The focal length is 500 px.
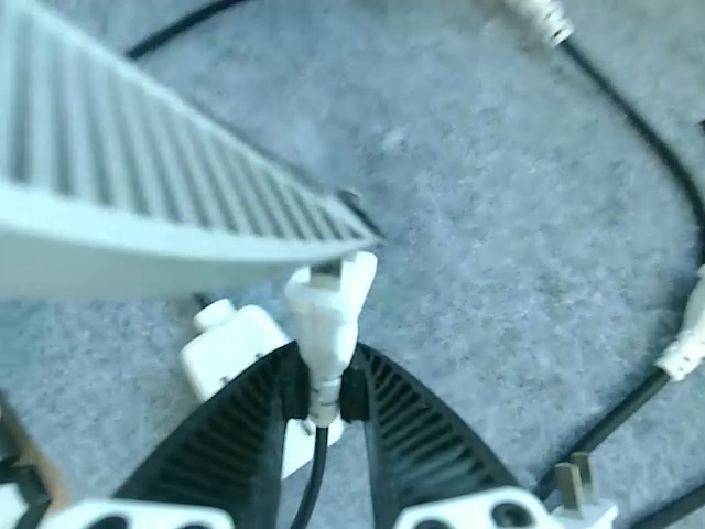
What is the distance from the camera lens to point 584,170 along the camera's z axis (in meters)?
0.183

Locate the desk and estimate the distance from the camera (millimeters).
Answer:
(475, 198), 180 millimeters

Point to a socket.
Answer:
(231, 349)

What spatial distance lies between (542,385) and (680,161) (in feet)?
0.322

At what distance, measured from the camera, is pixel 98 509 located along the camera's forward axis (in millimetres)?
71

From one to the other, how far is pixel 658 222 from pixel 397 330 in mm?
102

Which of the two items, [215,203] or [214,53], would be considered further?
[214,53]

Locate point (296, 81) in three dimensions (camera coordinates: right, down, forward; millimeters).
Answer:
(-26, -69, 188)

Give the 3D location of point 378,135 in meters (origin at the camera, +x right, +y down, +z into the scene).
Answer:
(0.005, -0.048, 0.184)

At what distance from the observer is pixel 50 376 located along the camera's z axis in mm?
163

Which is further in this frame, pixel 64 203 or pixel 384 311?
pixel 384 311

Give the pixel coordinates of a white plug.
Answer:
[326, 302]

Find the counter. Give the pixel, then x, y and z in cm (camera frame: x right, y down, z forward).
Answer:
(495, 222), at (4.7, -1.5, 17.8)

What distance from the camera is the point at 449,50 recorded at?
0.193 m

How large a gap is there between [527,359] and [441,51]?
0.120m

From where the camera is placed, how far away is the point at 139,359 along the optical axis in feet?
0.542

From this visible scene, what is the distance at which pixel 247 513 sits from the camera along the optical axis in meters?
0.078

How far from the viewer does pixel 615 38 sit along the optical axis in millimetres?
197

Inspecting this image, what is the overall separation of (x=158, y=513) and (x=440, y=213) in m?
0.132

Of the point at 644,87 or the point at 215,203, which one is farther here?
the point at 644,87

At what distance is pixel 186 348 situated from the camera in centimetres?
15.0
